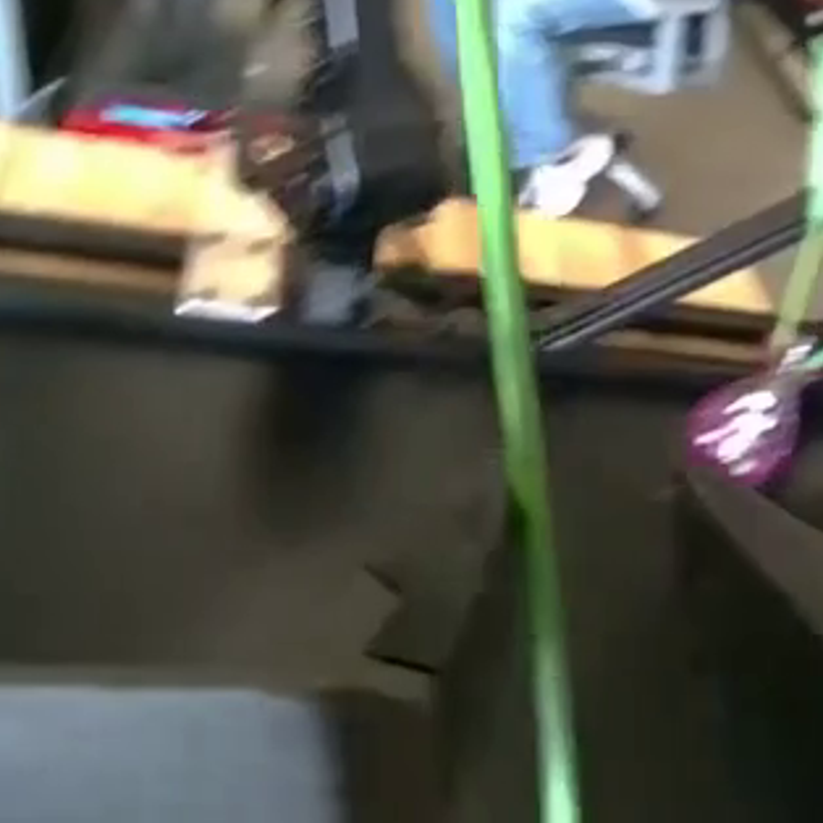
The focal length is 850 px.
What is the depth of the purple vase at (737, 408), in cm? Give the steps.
True span: about 5.9 cm
Edges: (700, 403), (799, 417)
Span in pixels = sqrt((799 - 700)^2 + (417 - 403)^2) = 100 px
Distance from the camera = focal length * true span / span in pixels = 850 * 5.9 / 100 = 50.1 cm
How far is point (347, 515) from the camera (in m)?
0.45
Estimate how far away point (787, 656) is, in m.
0.07
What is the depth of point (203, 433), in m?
0.46
